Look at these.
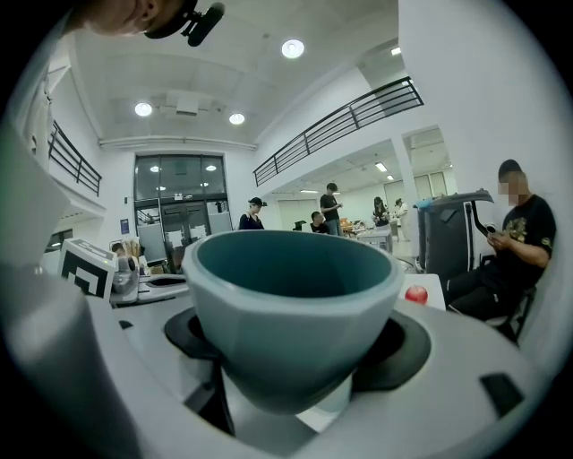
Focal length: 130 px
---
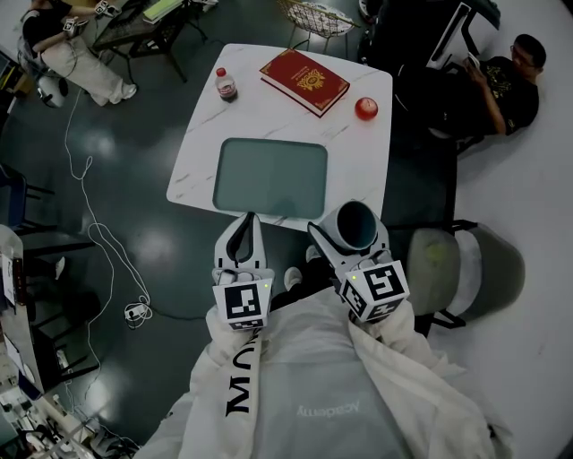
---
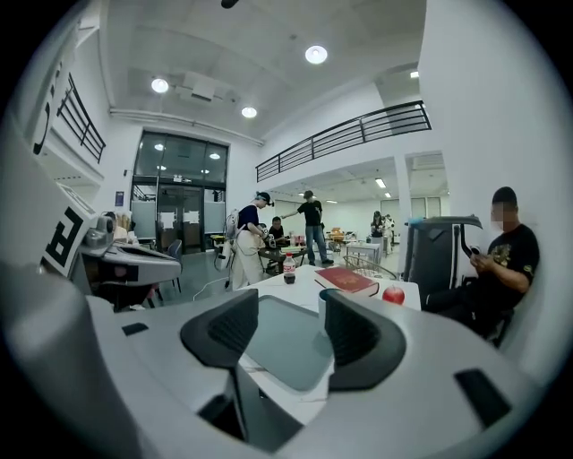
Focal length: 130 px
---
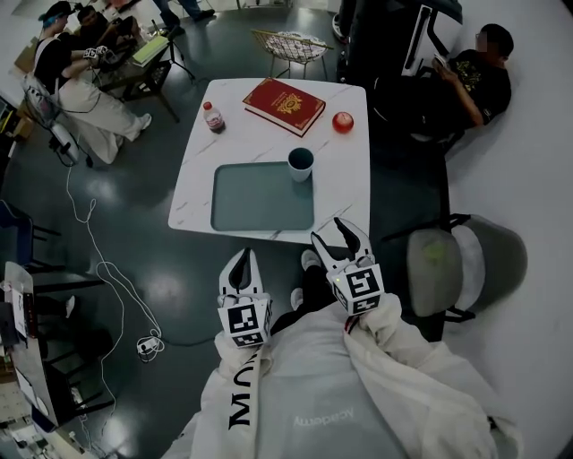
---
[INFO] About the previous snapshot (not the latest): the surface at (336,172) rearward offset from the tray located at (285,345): 3.05 m
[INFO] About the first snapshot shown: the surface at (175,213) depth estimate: 4.04 m
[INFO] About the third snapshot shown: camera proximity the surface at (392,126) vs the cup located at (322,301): the cup located at (322,301)
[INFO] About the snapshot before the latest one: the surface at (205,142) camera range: 4.50 m
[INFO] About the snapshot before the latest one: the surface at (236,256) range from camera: 1.83 m
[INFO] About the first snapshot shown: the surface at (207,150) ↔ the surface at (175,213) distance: 2.78 m
